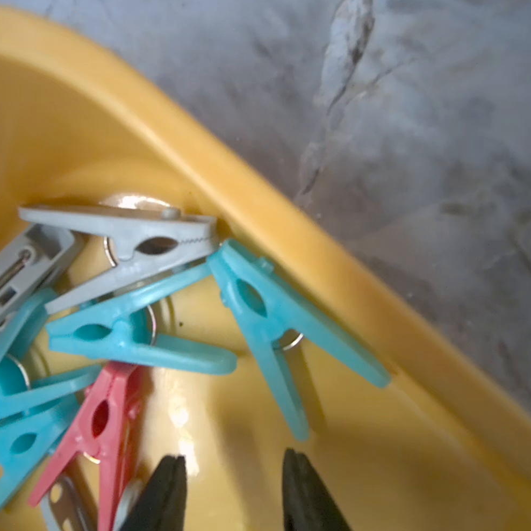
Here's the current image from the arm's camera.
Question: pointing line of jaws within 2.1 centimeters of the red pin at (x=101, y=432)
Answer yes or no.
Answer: No

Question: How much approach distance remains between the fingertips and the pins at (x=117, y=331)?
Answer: ~2.2 centimeters

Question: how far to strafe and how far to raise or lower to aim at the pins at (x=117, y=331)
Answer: 3.5 centimeters left and 2.6 centimeters up

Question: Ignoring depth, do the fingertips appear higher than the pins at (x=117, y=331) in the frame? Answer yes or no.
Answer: No

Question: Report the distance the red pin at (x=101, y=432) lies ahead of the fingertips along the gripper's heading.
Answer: ~1.4 centimeters

